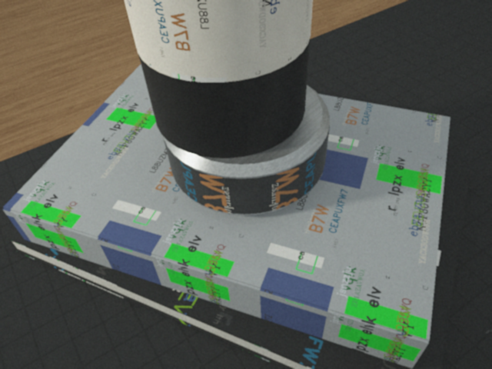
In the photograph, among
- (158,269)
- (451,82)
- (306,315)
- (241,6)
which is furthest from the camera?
(451,82)

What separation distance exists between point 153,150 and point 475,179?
0.206 m

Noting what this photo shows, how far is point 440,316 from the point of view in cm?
20.3

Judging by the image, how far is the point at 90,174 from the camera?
0.239 m

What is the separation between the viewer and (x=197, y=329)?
8.58 inches

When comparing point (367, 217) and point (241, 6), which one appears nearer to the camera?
point (241, 6)

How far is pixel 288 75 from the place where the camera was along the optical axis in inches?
6.86

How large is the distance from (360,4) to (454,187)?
1.940 metres

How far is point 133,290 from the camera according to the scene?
22.0 centimetres

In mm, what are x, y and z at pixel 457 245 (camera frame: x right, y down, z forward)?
(113, 33, 229)

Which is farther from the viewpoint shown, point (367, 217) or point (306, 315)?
point (367, 217)

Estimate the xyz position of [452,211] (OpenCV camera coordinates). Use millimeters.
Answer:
(118, 16, 245)

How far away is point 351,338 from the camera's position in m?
0.188

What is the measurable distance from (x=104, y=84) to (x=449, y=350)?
162.1 cm

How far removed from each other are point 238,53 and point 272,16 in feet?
0.056

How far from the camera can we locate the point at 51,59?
5.796 ft

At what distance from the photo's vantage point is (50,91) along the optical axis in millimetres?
1611

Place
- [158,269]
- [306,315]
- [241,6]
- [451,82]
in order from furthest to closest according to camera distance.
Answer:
1. [451,82]
2. [158,269]
3. [306,315]
4. [241,6]

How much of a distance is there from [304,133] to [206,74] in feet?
0.201

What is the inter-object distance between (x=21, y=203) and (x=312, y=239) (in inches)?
6.04

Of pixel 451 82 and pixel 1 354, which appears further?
pixel 451 82

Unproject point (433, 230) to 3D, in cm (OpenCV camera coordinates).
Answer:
(8.9, 2.2, 20.3)

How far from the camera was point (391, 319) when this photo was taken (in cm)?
17.4
